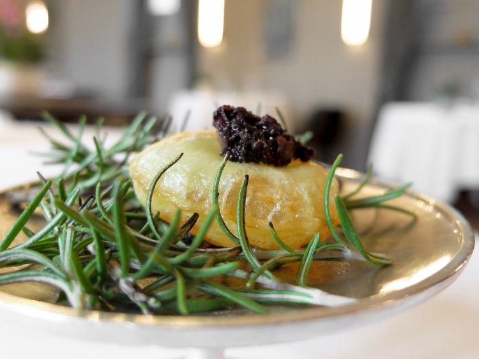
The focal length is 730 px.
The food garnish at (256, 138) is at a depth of 7.2 in.
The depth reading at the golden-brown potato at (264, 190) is 6.8 in.
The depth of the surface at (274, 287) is 5.8 in.
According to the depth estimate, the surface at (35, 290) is 5.7 in from the camera.
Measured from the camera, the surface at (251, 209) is 6.7 in away.
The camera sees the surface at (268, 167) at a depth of 7.1 in.
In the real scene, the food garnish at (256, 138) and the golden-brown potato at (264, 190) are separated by 0.7 in, point to point.
